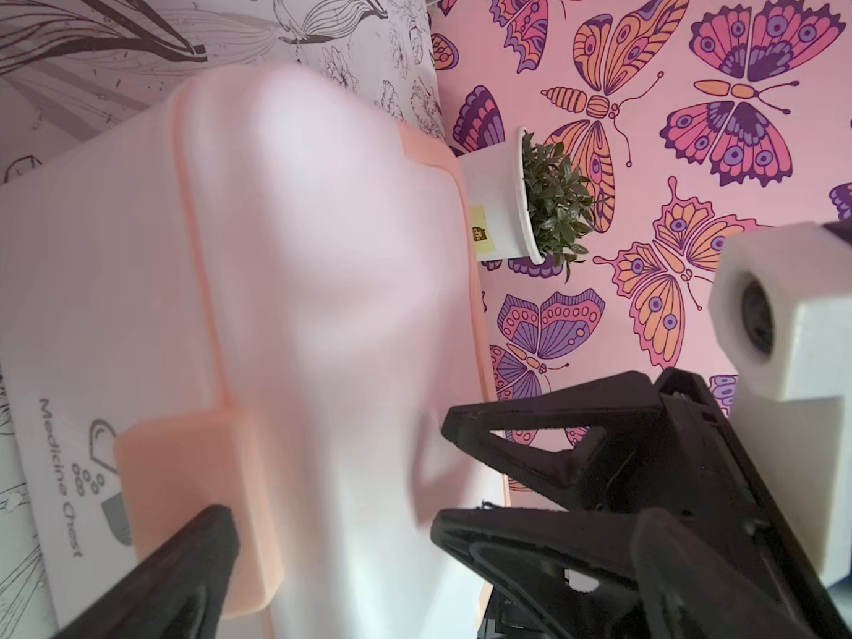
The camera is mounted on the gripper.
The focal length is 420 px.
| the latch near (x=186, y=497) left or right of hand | Left. |
